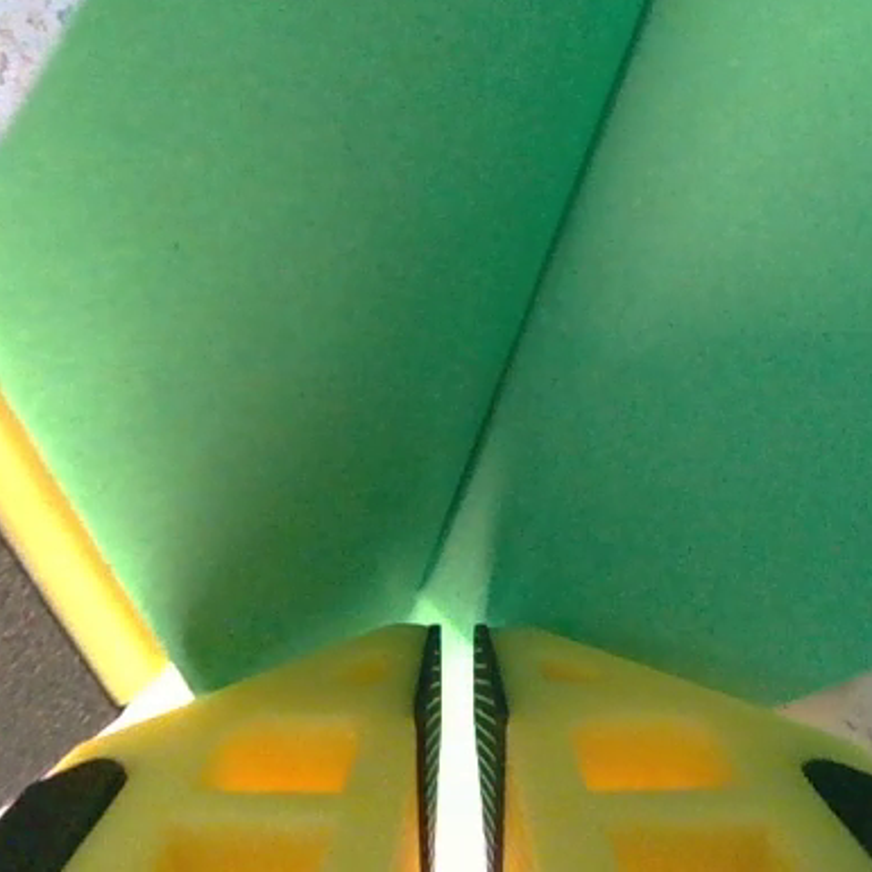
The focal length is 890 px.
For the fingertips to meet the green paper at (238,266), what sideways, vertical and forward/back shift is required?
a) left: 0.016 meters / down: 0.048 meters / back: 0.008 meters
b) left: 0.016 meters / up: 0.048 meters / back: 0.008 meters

b

